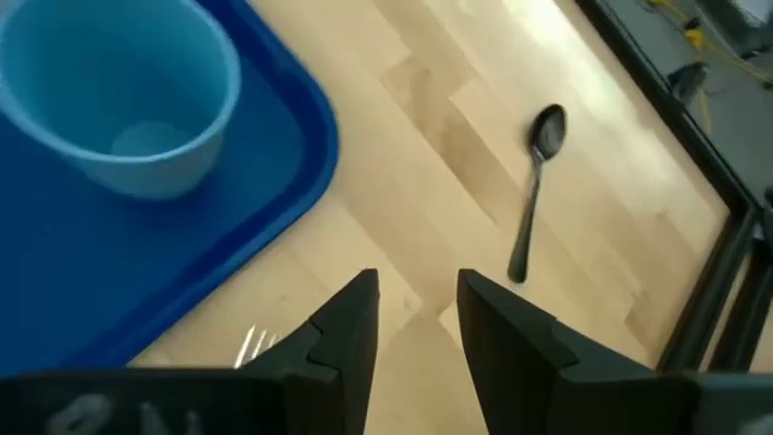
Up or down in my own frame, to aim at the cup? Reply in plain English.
Camera frame says up.
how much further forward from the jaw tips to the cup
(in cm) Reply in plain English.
11.3 centimetres or so.
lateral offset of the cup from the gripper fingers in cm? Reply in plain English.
Maybe 14.6 centimetres to the left.
